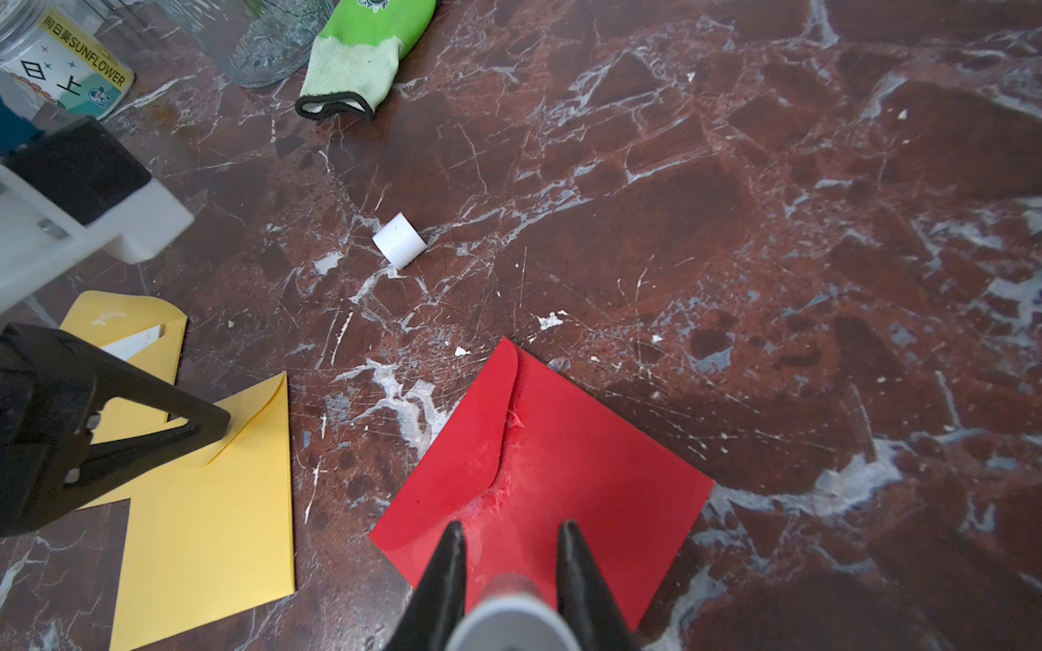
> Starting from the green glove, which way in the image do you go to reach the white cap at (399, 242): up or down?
down
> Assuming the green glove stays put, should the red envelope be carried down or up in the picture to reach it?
up
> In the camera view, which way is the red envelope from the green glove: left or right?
right
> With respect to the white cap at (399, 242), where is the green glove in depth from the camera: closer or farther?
farther
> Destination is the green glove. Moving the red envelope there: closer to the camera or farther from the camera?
farther
